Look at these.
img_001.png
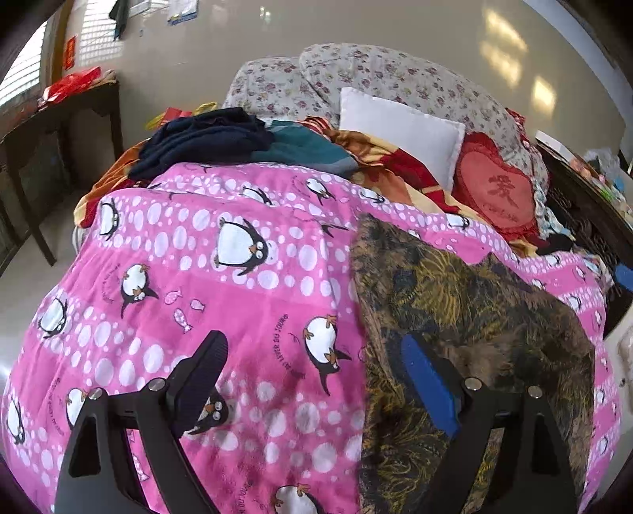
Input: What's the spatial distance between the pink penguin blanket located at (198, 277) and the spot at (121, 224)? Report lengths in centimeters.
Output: 13.0
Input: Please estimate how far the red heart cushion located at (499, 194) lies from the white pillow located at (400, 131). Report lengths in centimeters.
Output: 38.1
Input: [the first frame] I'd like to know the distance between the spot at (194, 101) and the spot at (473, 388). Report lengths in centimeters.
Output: 141.1
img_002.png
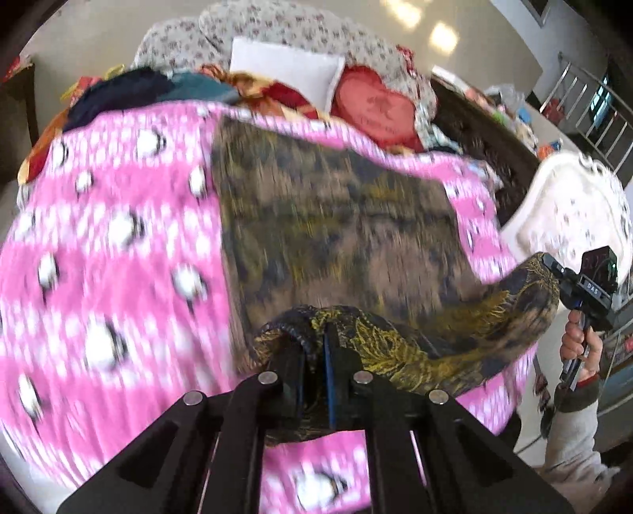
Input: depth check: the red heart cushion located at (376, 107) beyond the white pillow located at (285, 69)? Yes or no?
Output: yes
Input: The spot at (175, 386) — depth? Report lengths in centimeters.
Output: 15.8
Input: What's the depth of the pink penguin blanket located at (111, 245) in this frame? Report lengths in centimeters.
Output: 19.9
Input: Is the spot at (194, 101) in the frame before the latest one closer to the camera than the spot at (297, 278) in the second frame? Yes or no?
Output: no
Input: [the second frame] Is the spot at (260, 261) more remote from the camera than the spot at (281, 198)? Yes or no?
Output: no
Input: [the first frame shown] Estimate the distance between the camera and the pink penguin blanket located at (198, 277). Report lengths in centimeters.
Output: 20.3
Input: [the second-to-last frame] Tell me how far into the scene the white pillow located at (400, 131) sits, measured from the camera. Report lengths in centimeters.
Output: 58.0
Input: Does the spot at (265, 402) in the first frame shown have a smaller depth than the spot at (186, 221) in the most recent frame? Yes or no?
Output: yes
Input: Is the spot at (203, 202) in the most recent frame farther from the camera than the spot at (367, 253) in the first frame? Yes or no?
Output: yes
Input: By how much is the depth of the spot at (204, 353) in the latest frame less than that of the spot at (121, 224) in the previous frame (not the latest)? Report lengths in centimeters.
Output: 2.9
